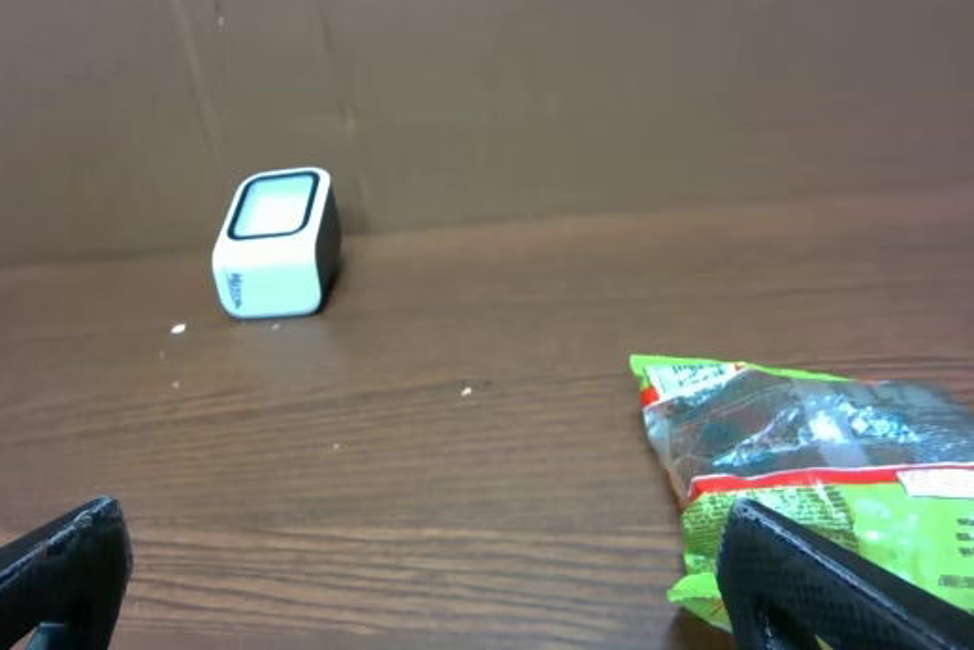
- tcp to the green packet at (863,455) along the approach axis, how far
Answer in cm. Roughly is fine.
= 12
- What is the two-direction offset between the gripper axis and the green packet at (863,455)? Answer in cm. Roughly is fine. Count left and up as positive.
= (-17, -8)
